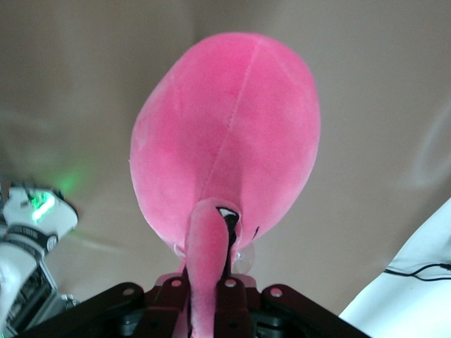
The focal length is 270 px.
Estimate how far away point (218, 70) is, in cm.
16.9
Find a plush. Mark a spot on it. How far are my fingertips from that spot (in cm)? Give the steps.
Where the fingertips would meet: pixel (210, 275), depth ≈ 16.4 cm
Plush: pixel (226, 133), depth ≈ 15.8 cm
Ahead = object depth − fingertip depth = 15.8 − 16.4 = -0.6 cm
Right of the fingertips ≈ 1.0 cm
Down from the fingertips ≈ -8.5 cm
Total distance = √(ahead² + right² + down²) = √((-0.6)² + 1.0² + (-8.5)²) = 8.6 cm
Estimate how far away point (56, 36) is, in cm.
51.9
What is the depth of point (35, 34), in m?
0.526
